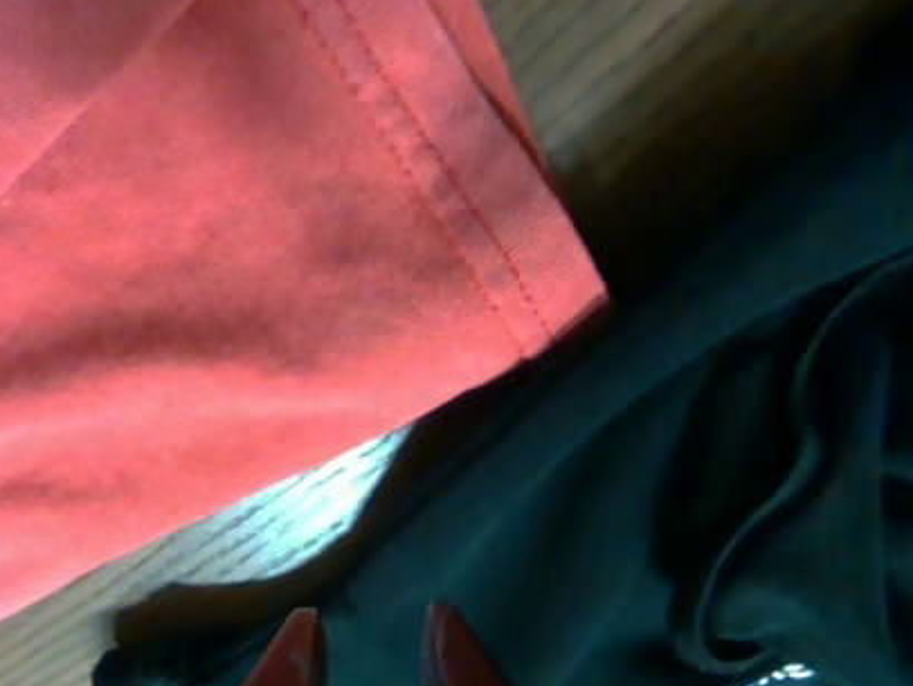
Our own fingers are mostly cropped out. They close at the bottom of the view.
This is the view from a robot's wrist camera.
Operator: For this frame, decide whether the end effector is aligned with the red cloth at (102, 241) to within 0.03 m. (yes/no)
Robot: no
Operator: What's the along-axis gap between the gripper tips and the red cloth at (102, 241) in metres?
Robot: 0.060
